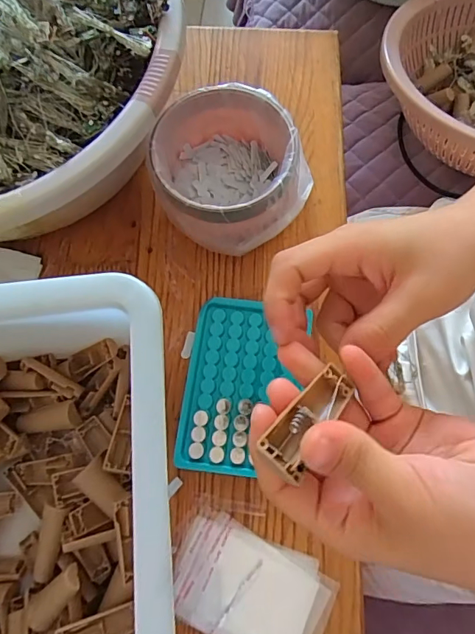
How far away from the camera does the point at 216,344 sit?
15.30 inches

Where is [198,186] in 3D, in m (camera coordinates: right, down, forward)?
(-0.036, -0.125, 0.415)

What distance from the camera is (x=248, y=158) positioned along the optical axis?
1.348 feet

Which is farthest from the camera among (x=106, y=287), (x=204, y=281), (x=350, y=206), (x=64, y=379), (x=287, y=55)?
(x=350, y=206)

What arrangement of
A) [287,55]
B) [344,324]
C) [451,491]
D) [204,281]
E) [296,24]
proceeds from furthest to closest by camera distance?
[296,24], [287,55], [204,281], [344,324], [451,491]

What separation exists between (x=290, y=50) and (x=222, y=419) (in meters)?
0.38

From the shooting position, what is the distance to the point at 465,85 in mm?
478

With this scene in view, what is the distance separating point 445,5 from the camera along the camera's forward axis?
46.9 centimetres

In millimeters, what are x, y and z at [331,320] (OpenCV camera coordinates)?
(50, 0, 238)

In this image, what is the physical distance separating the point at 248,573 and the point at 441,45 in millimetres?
598

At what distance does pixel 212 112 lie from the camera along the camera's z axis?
1.262ft

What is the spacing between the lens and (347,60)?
1.876ft

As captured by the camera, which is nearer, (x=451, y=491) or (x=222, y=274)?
(x=451, y=491)

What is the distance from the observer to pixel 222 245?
390mm

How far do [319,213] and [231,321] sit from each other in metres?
0.13

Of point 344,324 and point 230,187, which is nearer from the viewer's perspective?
point 344,324

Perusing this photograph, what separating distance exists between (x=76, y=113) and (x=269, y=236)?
18.2 cm

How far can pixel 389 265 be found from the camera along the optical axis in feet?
0.67

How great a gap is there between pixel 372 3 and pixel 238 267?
1.469 ft

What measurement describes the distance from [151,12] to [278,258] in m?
0.24

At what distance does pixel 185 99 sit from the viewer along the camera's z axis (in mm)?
352

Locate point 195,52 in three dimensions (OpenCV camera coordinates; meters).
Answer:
(-0.046, -0.289, 0.459)

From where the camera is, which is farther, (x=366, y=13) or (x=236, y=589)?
(x=366, y=13)
